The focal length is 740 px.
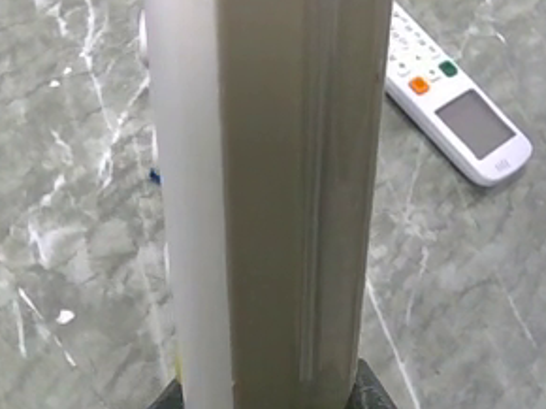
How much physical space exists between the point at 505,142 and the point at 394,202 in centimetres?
7.4

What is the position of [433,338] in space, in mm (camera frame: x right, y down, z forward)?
(77, 64, 346)

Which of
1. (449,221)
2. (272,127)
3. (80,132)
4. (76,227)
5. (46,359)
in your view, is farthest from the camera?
(449,221)

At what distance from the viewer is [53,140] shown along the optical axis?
35.0 centimetres

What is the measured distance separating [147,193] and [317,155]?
0.284 meters

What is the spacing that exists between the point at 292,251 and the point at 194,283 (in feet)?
0.034

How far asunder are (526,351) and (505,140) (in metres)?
0.118

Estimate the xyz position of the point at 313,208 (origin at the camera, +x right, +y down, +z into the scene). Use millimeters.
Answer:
(4, 0, 73)

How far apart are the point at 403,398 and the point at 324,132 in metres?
0.277

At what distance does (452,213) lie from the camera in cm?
39.0

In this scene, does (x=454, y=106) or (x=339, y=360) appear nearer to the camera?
(x=339, y=360)

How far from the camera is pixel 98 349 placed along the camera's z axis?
0.301 m

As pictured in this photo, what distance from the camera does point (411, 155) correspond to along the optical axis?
40.5 cm

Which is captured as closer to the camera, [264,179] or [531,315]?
[264,179]

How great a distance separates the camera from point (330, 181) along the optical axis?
0.076 metres

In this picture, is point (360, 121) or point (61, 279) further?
point (61, 279)

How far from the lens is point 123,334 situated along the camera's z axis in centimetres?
30.8

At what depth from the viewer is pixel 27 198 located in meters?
0.330

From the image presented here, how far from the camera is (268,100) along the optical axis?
0.207 ft

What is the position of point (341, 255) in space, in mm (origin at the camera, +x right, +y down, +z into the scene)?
(8, 6, 84)

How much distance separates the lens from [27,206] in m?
0.328

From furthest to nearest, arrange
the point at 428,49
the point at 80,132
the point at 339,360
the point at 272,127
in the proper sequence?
the point at 428,49
the point at 80,132
the point at 339,360
the point at 272,127
